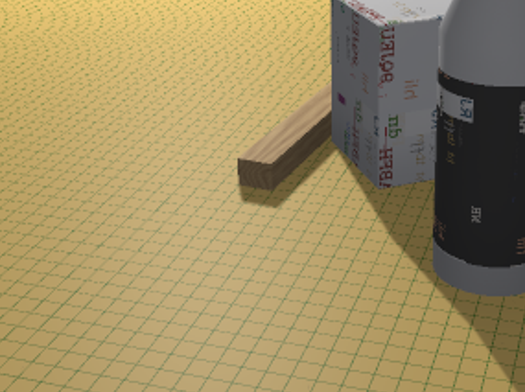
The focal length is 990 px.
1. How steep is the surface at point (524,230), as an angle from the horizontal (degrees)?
90
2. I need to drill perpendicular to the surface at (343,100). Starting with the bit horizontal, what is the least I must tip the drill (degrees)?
0
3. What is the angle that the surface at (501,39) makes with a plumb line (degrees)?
22
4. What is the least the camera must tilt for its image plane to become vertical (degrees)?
26
